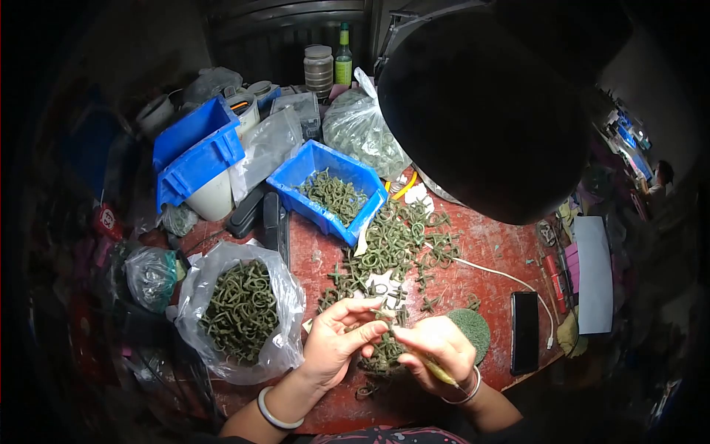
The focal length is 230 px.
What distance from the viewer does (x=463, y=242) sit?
1.362 ft

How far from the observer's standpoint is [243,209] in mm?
372

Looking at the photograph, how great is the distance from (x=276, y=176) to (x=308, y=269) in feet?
0.54

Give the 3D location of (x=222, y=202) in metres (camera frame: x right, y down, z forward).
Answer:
(-0.274, -0.058, 0.371)

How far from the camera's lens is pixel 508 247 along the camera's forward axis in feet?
1.37

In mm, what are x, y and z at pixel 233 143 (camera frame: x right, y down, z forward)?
(-191, -128, 271)

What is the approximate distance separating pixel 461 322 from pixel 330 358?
0.22 metres

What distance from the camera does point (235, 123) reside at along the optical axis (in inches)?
9.54

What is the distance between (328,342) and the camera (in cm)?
23.1

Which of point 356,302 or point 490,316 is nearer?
point 356,302

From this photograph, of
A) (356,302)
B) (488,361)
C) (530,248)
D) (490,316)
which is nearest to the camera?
(356,302)

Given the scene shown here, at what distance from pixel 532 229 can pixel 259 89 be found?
822 mm

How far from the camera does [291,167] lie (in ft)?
1.25

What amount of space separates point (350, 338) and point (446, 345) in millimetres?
103

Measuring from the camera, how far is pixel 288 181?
40.2cm

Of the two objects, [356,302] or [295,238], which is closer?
[356,302]

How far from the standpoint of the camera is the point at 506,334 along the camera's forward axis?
33.7cm

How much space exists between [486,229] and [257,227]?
1.502ft

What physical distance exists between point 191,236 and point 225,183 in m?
0.14

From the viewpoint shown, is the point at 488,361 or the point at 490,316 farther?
the point at 490,316

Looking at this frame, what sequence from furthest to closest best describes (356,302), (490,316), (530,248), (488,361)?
(530,248) → (490,316) → (488,361) → (356,302)

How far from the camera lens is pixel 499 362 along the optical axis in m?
0.31

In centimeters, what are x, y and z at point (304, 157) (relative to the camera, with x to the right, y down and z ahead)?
(-11.5, -14.0, 40.0)
